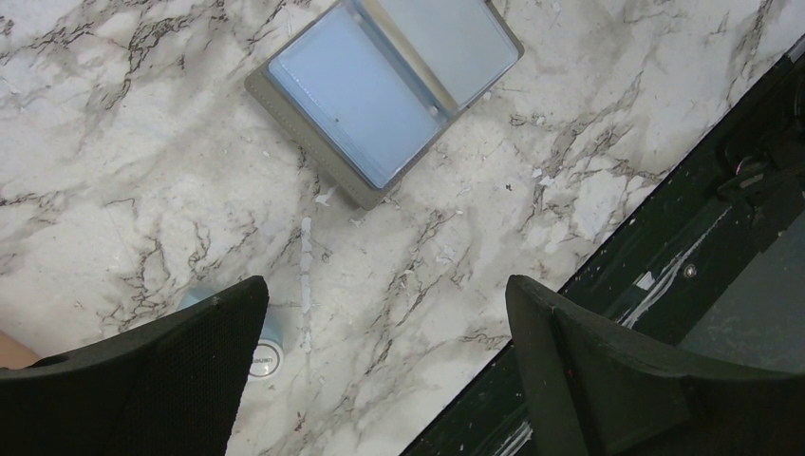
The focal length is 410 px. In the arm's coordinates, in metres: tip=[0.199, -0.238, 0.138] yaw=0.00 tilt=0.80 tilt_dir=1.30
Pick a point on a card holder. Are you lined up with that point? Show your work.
Card holder: at (378, 75)
Spot straight below the gripper: (342, 241)
Gap right in the image ~ 0.021 m
Gap up in the image ~ 0.102 m
Image right, in the arm's axes = (cos(yaw), sin(yaw)) = (cos(0.00), sin(0.00)) = (1.000, 0.000)
Image up, in the arm's axes = (-sin(yaw), cos(yaw)) = (0.000, 1.000)
Move = gap right * image right + gap up * image up = 0.021 * (1.000, 0.000) + 0.102 * (0.000, 1.000) = (0.021, 0.102) m
Target = tip + move = (0.199, -0.238) + (0.021, 0.102) = (0.220, -0.136) m
Distance to move = sqrt(0.021**2 + 0.102**2) = 0.104 m
Lined up (within 0.02 m)? 0.104 >= 0.02, so no
